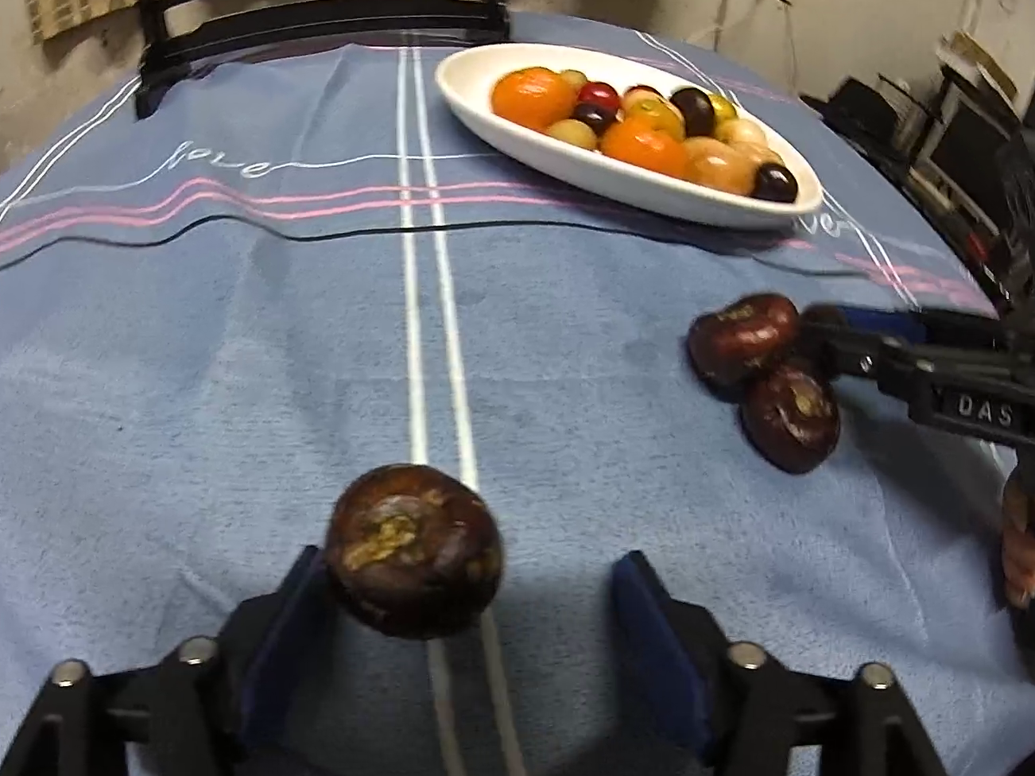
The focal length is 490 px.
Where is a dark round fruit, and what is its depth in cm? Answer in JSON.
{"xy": [773, 180], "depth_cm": 20.5}
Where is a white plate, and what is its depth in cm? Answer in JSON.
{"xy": [469, 73], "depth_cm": 26.5}
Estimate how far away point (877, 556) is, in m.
0.124
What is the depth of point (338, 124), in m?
0.253
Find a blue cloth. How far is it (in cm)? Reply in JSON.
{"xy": [120, 443], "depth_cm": 12.7}
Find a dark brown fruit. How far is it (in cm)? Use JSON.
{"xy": [412, 540], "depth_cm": 10.4}
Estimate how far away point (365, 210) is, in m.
0.202
